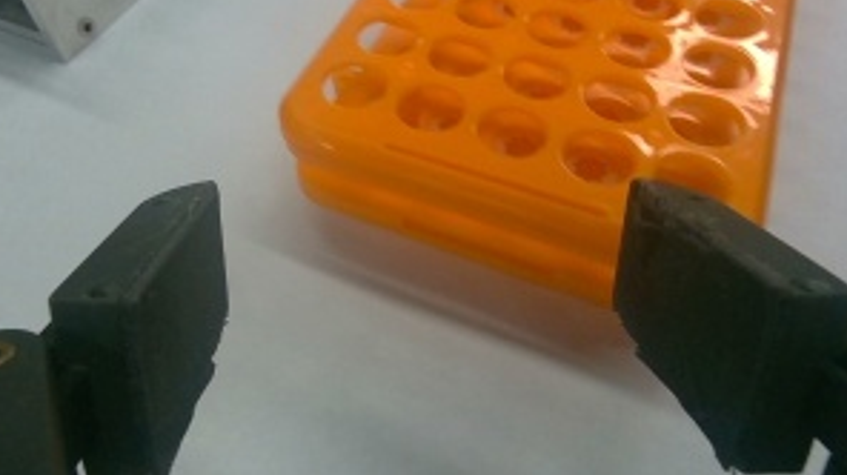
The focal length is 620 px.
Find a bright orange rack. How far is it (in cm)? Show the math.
Position in the image: (547, 64)
Edges: (326, 45), (780, 105)
Size in pixels = √((780 − 326)² + (105 − 45)²) = 458 px
True size ≈ 12.4 cm
Depth = focal length × true size ÷ size in pixels = 620 × 12.4 ÷ 458 = 16.8 cm
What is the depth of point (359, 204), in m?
0.184
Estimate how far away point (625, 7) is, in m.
0.189
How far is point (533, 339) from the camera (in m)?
0.180
